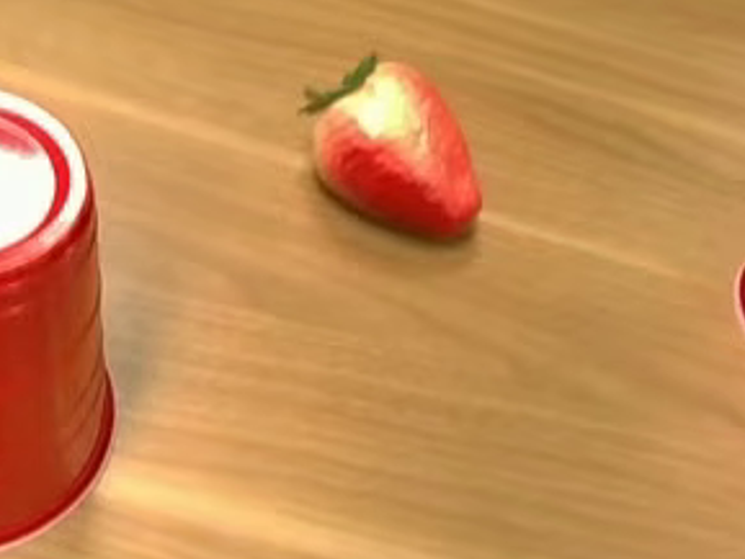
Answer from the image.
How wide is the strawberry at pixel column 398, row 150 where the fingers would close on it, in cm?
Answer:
Around 5.7 cm
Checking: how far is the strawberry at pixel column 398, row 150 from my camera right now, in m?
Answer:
Around 0.388 m
